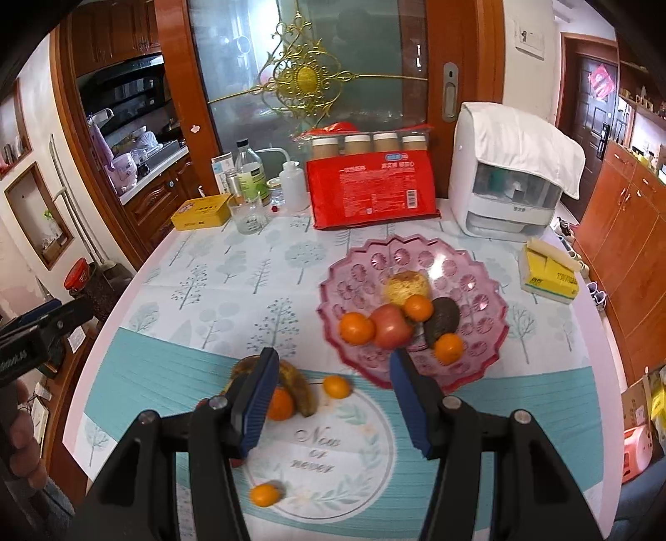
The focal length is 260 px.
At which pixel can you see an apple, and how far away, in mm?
[391, 325], 323 mm

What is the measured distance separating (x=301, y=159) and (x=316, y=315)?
1.342ft

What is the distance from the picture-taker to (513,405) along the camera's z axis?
0.899 feet

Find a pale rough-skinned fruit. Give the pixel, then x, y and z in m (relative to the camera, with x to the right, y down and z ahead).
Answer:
(406, 285), at (0.107, -0.001, 0.363)

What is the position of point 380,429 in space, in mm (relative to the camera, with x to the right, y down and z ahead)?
(61, 185, 289)

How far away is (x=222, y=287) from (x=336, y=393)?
31.4cm

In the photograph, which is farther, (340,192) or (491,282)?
(340,192)

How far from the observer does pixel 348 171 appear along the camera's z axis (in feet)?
1.580

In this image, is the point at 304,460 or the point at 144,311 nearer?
the point at 304,460

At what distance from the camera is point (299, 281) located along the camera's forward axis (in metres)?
0.469

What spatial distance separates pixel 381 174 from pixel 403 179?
5.1 centimetres

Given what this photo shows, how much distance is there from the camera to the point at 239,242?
0.571 meters

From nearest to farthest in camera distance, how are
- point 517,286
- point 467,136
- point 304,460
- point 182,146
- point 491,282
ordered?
point 304,460 < point 491,282 < point 467,136 < point 517,286 < point 182,146

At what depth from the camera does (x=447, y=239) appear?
1.688 ft

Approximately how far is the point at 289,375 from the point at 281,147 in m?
0.612

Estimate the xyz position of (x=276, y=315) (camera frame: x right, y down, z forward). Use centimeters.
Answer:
(-9.8, 5.0, 42.4)

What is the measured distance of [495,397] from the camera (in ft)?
0.950

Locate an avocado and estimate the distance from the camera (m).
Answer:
(441, 321), 0.328 m

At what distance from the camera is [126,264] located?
114.0cm

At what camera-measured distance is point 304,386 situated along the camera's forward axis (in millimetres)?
313

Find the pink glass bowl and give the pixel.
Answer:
(479, 266)
